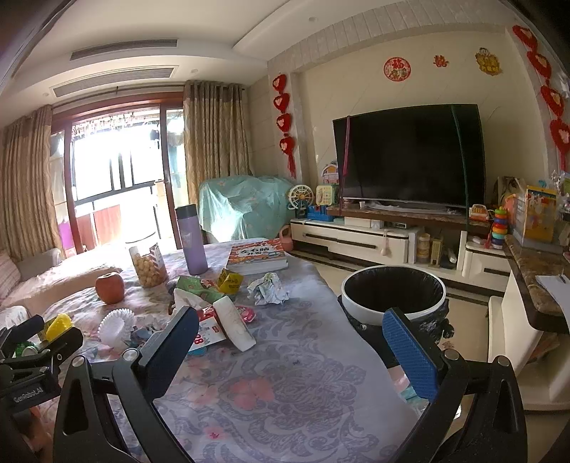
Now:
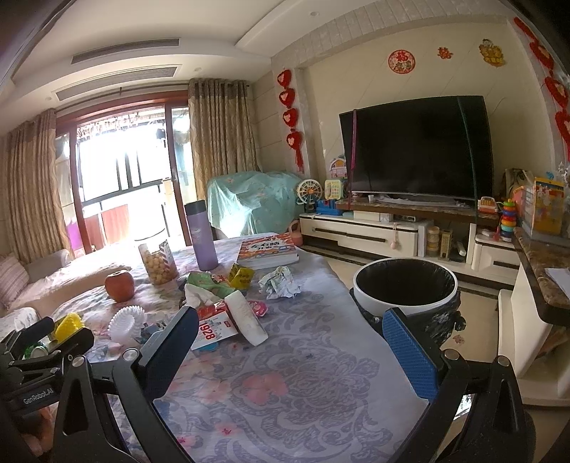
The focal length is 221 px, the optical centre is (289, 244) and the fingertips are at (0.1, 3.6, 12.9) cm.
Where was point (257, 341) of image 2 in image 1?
[244, 346]
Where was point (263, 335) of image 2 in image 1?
[251, 341]
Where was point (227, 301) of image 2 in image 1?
[216, 306]
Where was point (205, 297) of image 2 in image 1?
[194, 302]
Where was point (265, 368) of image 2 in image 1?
[252, 373]
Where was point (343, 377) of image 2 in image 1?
[330, 383]
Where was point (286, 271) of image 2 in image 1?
[274, 277]
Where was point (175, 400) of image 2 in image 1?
[163, 403]
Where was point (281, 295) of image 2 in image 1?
[269, 301]
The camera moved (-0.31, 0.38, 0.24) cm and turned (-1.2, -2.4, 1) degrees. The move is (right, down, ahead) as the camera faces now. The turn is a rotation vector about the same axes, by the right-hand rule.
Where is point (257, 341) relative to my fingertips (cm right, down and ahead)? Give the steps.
In image 1: (244, 346)
Lens distortion: small
Corrected for the turn = (244, 346) rotated by (1.2, 2.4, -1) degrees = (256, 340)
Shift in x = 256 − 257 = -1 px, too small to triangulate
Estimated depth ≈ 28.5 cm
Right of the camera ≈ -4.5 cm
Down from the camera ≈ 13.4 cm
Offset = (right, down, depth) − fingertips = (-4.5, 13.4, 28.5) − (0.1, 3.6, 12.9) = (-4.6, 9.8, 15.6) cm
Between the fingers? no
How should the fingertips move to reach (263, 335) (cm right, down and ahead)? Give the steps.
In image 1: (251, 341)
Lens distortion: small
Corrected for the turn = (251, 341) rotated by (1.2, 2.4, -1) degrees = (262, 336)
Shift in x = 262 − 263 = -1 px, too small to triangulate
Estimated depth ≈ 29.3 cm
Right of the camera ≈ -3.7 cm
Down from the camera ≈ 12.8 cm
Offset = (right, down, depth) − fingertips = (-3.7, 12.8, 29.3) − (0.1, 3.6, 12.9) = (-3.8, 9.2, 16.4) cm
Between the fingers? no
